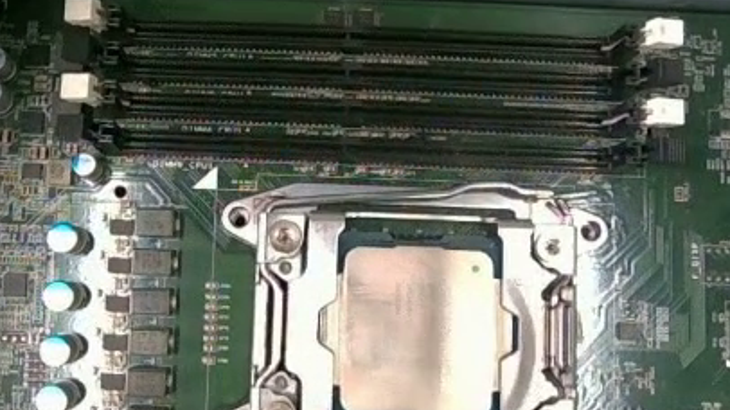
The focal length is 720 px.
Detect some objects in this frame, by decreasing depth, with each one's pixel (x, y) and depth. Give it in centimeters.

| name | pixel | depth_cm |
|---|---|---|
| black RAM slot | [214, 148] | 19.1 |
| black RAM slot | [144, 33] | 19.1 |
| black RAM slot | [529, 87] | 19.0 |
| black RAM slot | [477, 121] | 19.0 |
| blue and silver capacitor | [90, 168] | 18.3 |
| blue and silver capacitor | [63, 236] | 18.1 |
| blue and silver capacitor | [58, 295] | 18.0 |
| blue and silver capacitor | [65, 347] | 17.9 |

